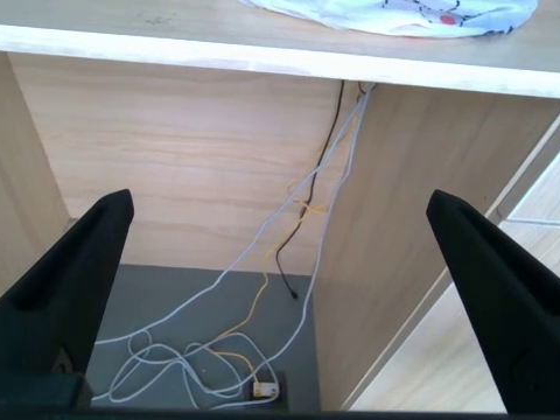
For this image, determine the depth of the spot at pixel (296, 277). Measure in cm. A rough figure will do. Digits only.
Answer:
124
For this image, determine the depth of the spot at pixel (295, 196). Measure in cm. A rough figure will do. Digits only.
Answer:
101
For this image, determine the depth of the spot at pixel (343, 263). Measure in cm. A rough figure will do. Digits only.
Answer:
91
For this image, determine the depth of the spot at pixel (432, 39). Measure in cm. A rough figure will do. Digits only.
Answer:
29
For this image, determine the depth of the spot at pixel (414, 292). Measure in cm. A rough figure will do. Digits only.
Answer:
57
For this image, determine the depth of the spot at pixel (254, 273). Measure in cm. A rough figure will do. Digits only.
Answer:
123
